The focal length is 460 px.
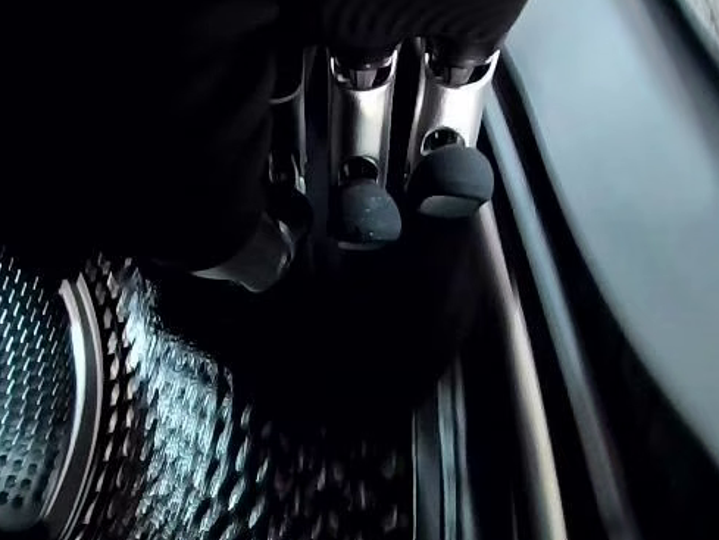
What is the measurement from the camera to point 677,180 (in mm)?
113

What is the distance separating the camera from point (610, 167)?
0.110 meters

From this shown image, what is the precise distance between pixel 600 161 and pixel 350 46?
2.60 inches

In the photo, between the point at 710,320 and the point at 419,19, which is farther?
the point at 710,320

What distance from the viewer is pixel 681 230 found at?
11.7cm

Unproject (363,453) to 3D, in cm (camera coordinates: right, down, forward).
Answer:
(0.1, 3.9, 9.8)

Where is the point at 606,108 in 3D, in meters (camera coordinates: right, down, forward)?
(0.054, -0.035, 0.113)

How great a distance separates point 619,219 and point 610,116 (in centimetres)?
2.5

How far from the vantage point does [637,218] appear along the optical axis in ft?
0.359

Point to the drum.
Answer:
[77,425]

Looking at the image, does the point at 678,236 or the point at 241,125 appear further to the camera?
the point at 678,236

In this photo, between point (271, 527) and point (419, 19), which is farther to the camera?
point (271, 527)

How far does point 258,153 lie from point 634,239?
0.273 ft

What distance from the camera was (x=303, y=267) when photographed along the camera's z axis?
0.106 metres

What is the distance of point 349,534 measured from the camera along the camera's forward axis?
0.097 m

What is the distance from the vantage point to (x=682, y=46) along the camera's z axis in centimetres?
11.9

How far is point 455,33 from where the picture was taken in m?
0.070

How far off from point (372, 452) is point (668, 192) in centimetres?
8.8
